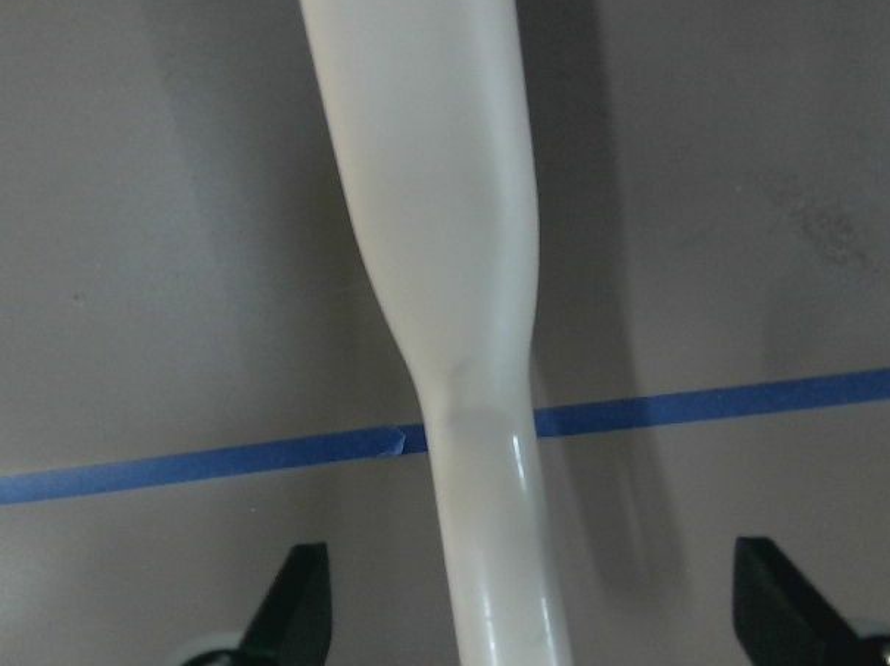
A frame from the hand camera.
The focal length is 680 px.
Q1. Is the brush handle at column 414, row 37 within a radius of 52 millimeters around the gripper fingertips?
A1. no

